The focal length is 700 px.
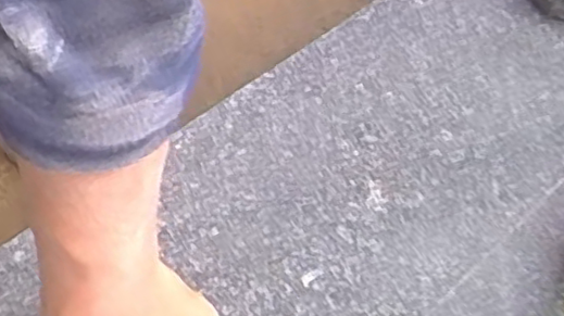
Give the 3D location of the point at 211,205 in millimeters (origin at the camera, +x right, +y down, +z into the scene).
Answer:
(-50, 33, 486)

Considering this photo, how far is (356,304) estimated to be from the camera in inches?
18.45

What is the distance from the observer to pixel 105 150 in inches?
8.33

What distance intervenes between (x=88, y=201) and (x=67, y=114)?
0.048 m

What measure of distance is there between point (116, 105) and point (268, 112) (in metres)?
0.341

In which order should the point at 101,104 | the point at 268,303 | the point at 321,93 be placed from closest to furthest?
1. the point at 101,104
2. the point at 268,303
3. the point at 321,93

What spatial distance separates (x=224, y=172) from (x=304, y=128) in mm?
74

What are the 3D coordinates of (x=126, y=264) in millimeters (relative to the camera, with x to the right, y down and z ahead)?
(-60, 41, 266)

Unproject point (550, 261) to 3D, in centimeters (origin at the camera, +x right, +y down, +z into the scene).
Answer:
(19.2, 7.4, 53.8)

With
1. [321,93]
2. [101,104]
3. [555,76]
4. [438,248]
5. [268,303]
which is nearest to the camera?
[101,104]

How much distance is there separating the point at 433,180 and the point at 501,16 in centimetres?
20.2

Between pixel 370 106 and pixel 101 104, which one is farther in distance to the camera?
pixel 370 106

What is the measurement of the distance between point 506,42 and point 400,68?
10.8 centimetres

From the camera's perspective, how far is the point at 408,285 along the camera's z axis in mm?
483

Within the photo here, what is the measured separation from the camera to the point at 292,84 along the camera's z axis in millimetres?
557

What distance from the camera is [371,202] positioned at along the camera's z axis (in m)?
0.513

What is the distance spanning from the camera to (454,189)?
0.532 metres

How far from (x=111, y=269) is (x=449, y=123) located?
0.368 m

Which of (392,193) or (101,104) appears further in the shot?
(392,193)

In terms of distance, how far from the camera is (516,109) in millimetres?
586

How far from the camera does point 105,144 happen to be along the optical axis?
0.682ft

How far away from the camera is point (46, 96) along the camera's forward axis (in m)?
0.192

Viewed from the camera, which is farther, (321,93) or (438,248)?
(321,93)
